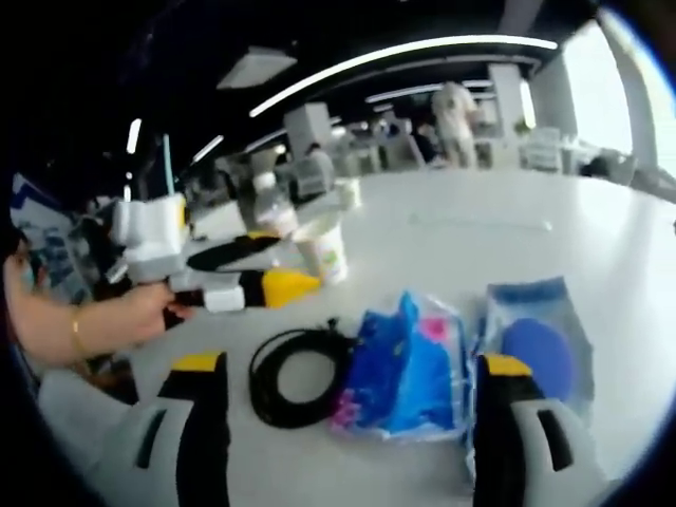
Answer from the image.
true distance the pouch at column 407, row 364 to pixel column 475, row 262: 0.21 m
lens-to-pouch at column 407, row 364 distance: 0.15 m
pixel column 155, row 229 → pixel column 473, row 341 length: 0.30 m
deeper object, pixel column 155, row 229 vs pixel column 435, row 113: pixel column 435, row 113
